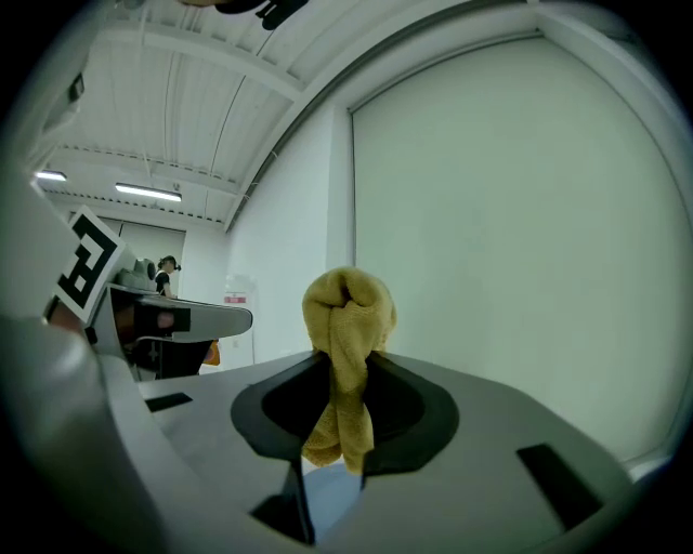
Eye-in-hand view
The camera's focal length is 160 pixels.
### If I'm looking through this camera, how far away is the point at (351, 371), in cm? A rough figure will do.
9cm

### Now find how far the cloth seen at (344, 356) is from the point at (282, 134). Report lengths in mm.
1996mm

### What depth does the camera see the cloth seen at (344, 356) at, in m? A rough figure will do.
0.09m

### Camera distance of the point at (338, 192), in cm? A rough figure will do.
79cm

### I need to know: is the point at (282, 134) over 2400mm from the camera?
no

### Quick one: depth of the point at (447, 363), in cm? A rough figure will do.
47cm

